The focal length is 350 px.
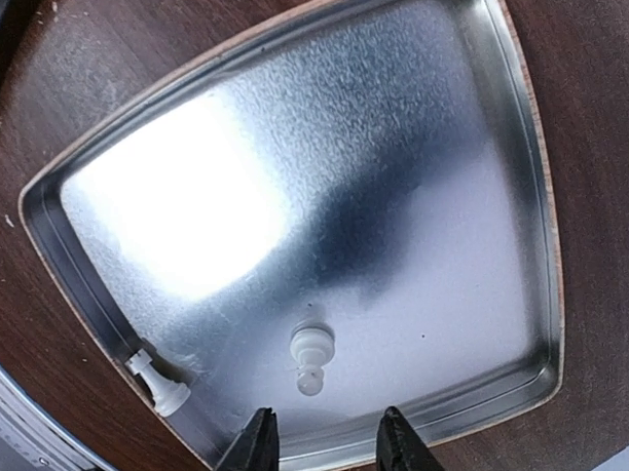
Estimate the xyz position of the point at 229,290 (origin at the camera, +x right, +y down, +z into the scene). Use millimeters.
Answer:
(-29, 19, 117)

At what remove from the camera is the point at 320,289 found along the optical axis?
0.378 feet

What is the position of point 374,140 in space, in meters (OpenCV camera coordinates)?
(0.017, -0.027, 0.096)

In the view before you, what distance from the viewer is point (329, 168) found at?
10.0 centimetres

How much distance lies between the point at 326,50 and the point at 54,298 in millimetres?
150

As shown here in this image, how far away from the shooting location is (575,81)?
8.5 centimetres

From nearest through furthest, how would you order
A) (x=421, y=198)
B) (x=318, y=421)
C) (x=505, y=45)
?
1. (x=505, y=45)
2. (x=421, y=198)
3. (x=318, y=421)

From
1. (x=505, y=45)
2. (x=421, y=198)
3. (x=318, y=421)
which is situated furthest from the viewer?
(x=318, y=421)

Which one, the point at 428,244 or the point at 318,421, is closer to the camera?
the point at 428,244

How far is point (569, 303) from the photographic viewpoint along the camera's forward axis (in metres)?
0.116

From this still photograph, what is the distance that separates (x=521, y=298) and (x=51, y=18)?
0.201 meters

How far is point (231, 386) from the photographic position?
135mm

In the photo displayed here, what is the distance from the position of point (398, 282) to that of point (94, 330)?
11.4 cm

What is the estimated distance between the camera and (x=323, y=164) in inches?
3.90

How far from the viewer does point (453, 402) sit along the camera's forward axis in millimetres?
135

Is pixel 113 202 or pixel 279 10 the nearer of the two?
pixel 279 10

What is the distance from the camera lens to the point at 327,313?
119mm

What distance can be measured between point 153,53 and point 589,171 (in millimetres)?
151

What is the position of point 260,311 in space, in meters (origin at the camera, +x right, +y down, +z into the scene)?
(-0.019, 0.027, 0.119)

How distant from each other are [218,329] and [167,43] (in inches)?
3.94

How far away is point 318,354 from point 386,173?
0.211 ft

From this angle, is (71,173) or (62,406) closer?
(71,173)

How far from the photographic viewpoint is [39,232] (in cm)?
10.2
